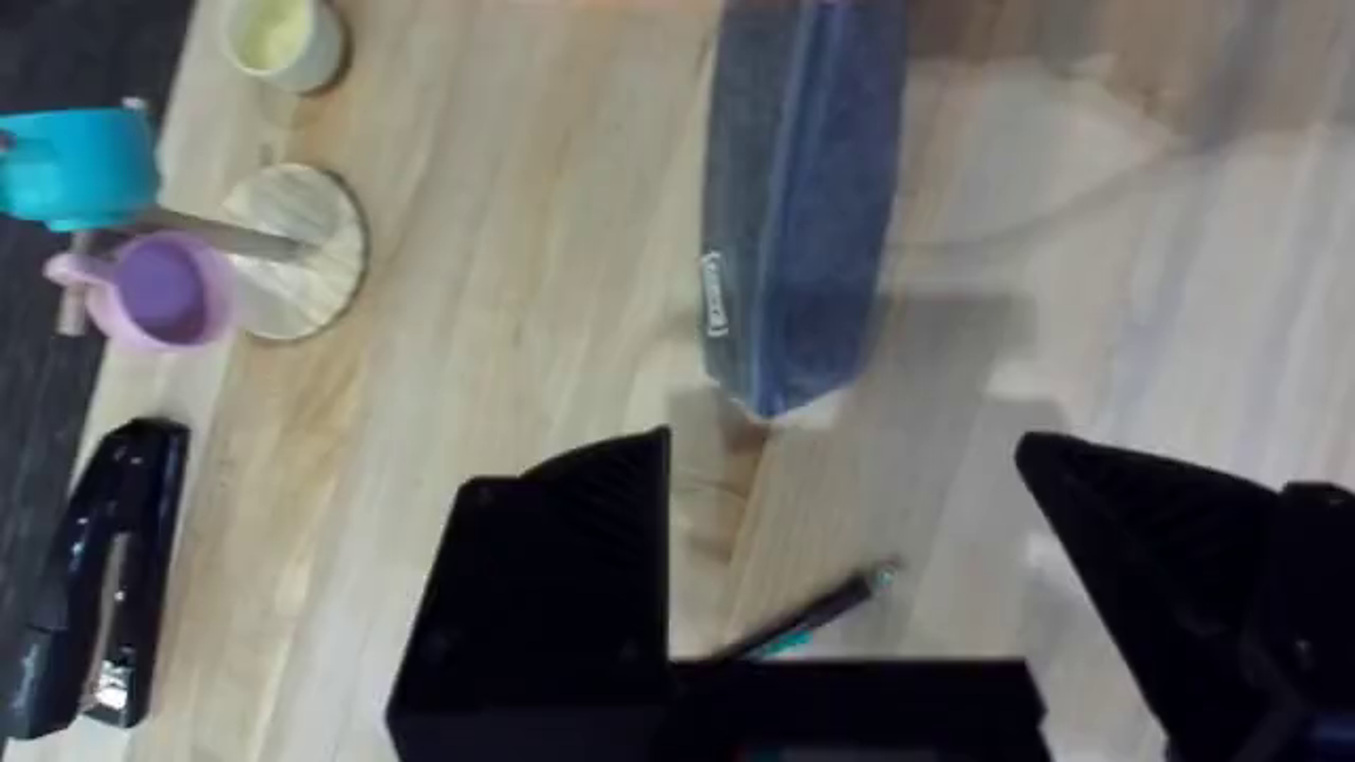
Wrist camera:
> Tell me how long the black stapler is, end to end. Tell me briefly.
17.0 cm end to end.
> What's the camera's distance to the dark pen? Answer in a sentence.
It's about 37.8 cm away.
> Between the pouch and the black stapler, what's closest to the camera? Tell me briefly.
The pouch, I think.
